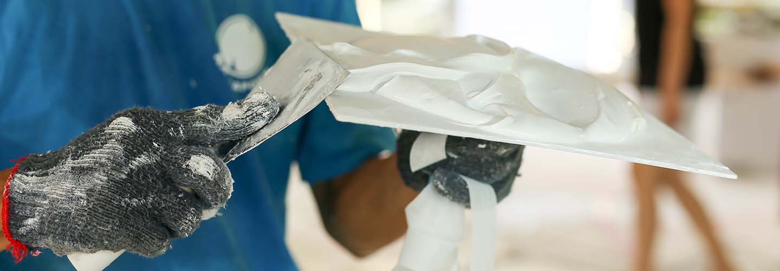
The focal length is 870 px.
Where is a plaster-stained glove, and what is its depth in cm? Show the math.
Position in the image: (463, 163)
Edges: (398, 165), (519, 166)
Span in pixels = √((519 - 398)² + (166 - 165)²) = 121 px
True span ≈ 10.0 cm
Distance = focal length · true span / span in pixels = 870 · 10.0 / 121 = 71.9 cm
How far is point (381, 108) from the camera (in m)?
0.65
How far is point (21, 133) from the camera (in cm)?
70.4
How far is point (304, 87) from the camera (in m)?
0.64
